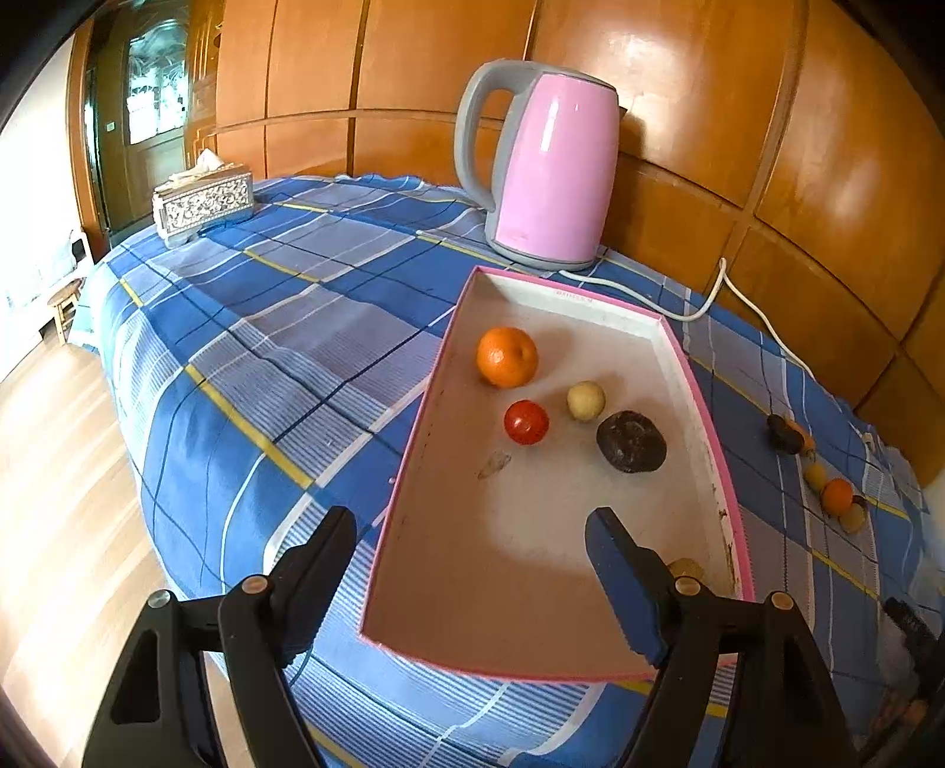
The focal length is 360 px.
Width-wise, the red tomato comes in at 0.025 metres.
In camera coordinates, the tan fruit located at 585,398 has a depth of 0.221 metres.
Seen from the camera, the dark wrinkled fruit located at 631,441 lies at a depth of 0.197 metres.
